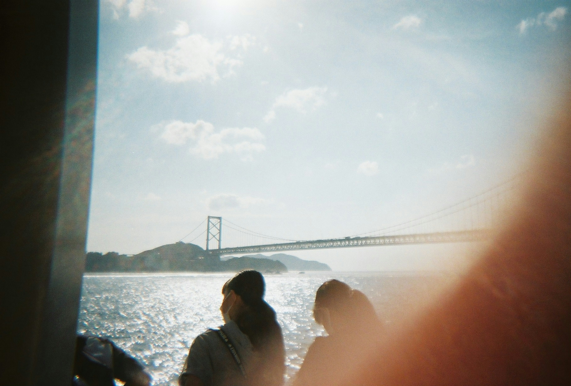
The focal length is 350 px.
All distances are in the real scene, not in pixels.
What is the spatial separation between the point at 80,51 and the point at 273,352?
4.27ft

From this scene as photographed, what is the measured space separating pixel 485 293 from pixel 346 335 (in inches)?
372

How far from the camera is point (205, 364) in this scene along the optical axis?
1.29 metres

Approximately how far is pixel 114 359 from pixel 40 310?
0.76m

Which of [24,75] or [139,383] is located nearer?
[24,75]

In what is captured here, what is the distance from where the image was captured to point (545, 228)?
8.09 m

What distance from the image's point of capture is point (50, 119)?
0.80m

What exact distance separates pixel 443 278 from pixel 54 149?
32470mm

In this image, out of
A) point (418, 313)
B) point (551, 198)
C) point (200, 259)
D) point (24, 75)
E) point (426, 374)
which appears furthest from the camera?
point (200, 259)

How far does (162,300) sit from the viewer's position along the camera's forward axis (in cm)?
3164

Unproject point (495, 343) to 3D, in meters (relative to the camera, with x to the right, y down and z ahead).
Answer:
(3.73, 2.67, 6.17)

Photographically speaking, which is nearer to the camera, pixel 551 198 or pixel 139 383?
pixel 139 383

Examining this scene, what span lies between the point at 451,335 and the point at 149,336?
11.7 metres

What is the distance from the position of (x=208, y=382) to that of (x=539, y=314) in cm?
815

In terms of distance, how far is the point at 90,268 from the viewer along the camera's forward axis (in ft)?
239

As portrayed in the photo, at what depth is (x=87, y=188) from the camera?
88 cm

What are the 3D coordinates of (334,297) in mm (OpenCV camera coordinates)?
(213, 451, 1496)

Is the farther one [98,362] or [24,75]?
[98,362]

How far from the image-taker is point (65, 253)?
2.60 feet

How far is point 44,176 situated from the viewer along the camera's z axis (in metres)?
0.77

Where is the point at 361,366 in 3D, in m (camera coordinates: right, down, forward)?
(0.33, 0.75, 1.49)

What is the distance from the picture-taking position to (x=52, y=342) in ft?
2.51

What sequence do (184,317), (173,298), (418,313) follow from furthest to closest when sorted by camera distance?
1. (173,298)
2. (184,317)
3. (418,313)
